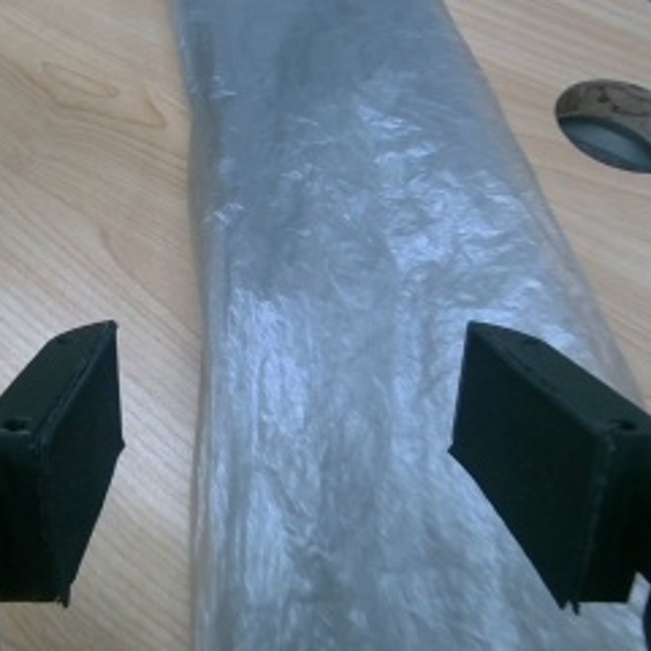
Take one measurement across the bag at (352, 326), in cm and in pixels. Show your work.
Actual span ≈ 11.7 cm
Endpoints: (208, 331), (604, 319)
Span in the image = √((604 − 208)² + (331 − 319)²) = 396 px
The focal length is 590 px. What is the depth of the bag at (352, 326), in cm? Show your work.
Depth = focal length × actual span / span in the image = 590 × 11.7 / 396 = 17.4 cm
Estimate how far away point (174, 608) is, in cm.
13.3
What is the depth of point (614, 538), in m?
0.069
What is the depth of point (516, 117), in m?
0.218
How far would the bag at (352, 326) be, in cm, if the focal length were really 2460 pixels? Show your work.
Depth = focal length × actual span / span in the image = 2460 × 11.7 / 396 = 72.7 cm
